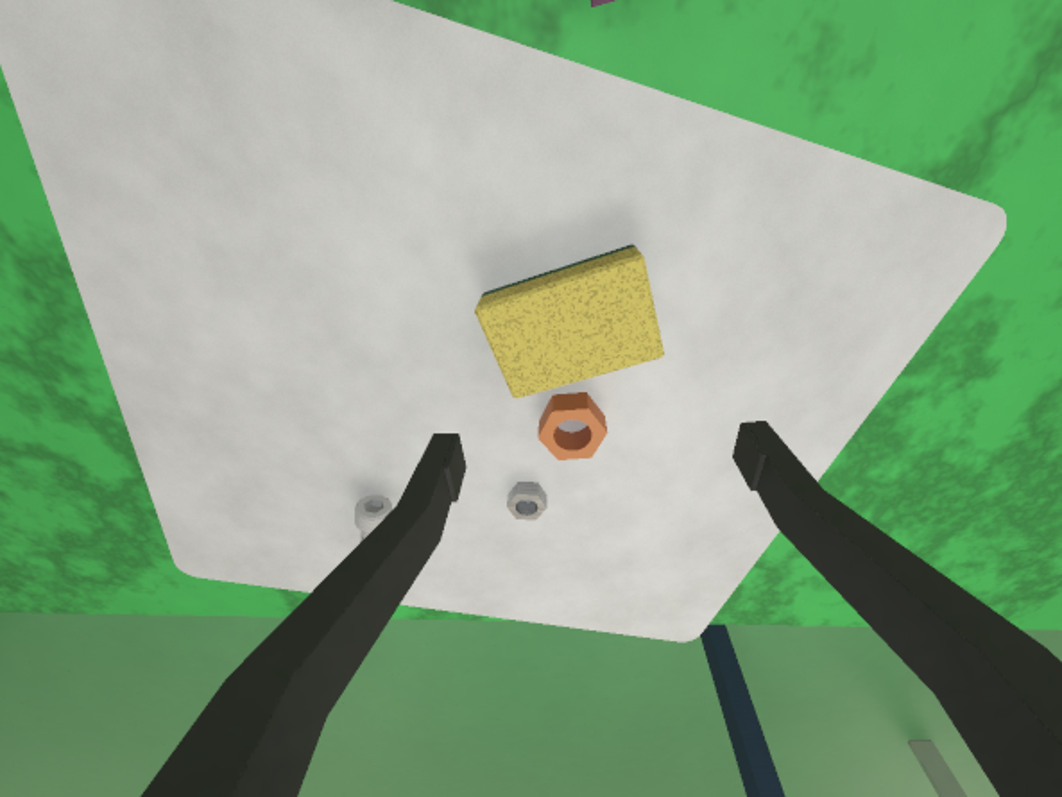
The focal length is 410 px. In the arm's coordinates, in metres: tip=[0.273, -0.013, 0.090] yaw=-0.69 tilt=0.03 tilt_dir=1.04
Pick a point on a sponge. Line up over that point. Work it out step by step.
Sponge: at (572, 323)
Spot straight below the gripper: (583, 328)
Error right in the picture ≈ -0.006 m
Error up in the picture ≈ 0.004 m
Picture right, in the arm's axes = (cos(yaw), sin(yaw)) = (cos(-0.69), sin(-0.69)) = (0.771, -0.637)
Picture up, in the arm's axes = (-sin(yaw), cos(yaw)) = (0.637, 0.771)
Move = error right × picture right + error up × picture up = -0.006 × (0.771, -0.637) + 0.004 × (0.637, 0.771) = (-0.002, 0.007) m
New position = tip + move = (0.273, -0.013) + (-0.002, 0.007) = (0.271, -0.006) m
Length of the move = √((-0.002)² + 0.007²) = 0.007 m
Already lined up (within 0.02 m)? 0.007 < 0.02, so yes
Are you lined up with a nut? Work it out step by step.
Nut: at (572, 439)
Spot straight below the gripper: (583, 328)
Error right in the picture ≈ -0.007 m
Error up in the picture ≈ -0.085 m
Picture right, in the arm's axes = (cos(yaw), sin(yaw)) = (cos(-0.69), sin(-0.69)) = (0.771, -0.637)
Picture up, in the arm's axes = (-sin(yaw), cos(yaw)) = (0.637, 0.771)
Move = error right × picture right + error up × picture up = -0.007 × (0.771, -0.637) + (-0.085) × (0.637, 0.771) = (-0.060, -0.061) m
New position = tip + move = (0.273, -0.013) + (-0.060, -0.061) = (0.213, -0.074) m
Length of the move = √((-0.060)² + (-0.061)²) = 0.086 m
Lined up (within 0.02 m)? 0.086 ≥ 0.02, so no
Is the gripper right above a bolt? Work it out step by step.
Bolt: at (371, 513)
Spot straight below the gripper: (583, 328)
Error right in the picture ≈ -0.152 m
Error up in the picture ≈ -0.137 m
Picture right, in the arm's axes = (cos(yaw), sin(yaw)) = (cos(-0.69), sin(-0.69)) = (0.771, -0.637)
Picture up, in the arm's axes = (-sin(yaw), cos(yaw)) = (0.637, 0.771)
Move = error right × picture right + error up × picture up = -0.152 × (0.771, -0.637) + (-0.137) × (0.637, 0.771) = (-0.204, -0.009) m
New position = tip + move = (0.273, -0.013) + (-0.204, -0.009) = (0.069, -0.022) m
Length of the move = √((-0.204)² + (-0.009)²) = 0.204 m
Lined up (within 0.02 m)? 0.204 ≥ 0.02, so no
